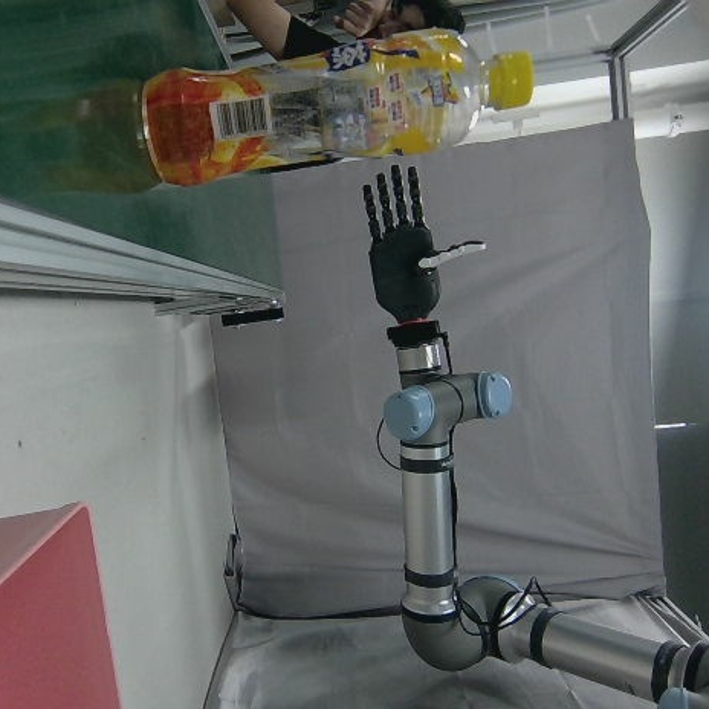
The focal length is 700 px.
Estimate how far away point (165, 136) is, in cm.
40.6
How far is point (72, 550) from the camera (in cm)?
52.1
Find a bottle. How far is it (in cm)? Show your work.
Location: (320, 115)
Edge pixels: (330, 51), (346, 157)
Apparent size = sqrt((346 - 330)^2 + (157 - 51)^2) = 107 px
Actual size: about 6.2 cm
Distance from the camera = focal length * actual size / apparent size = 700 * 6.2 / 107 = 40.6 cm
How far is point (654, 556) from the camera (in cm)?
152.9
